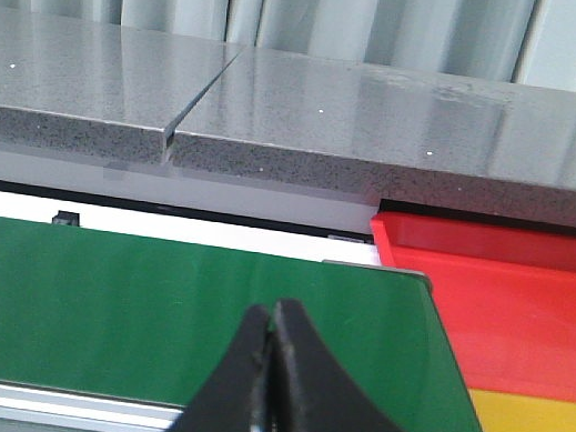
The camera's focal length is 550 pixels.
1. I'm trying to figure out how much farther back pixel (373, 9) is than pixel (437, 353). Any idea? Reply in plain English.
Relative to pixel (437, 353), pixel (373, 9) is further back by 0.772 m.
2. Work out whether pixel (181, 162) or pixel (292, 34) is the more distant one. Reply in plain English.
Given pixel (181, 162) and pixel (292, 34), the farther one from the lens is pixel (292, 34).
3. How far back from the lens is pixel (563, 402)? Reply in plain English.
Seen from the camera, pixel (563, 402) lies at a depth of 0.354 m.
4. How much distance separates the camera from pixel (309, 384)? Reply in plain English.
The distance from the camera to pixel (309, 384) is 0.082 m.
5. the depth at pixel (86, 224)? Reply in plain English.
The photo places pixel (86, 224) at a depth of 0.531 m.
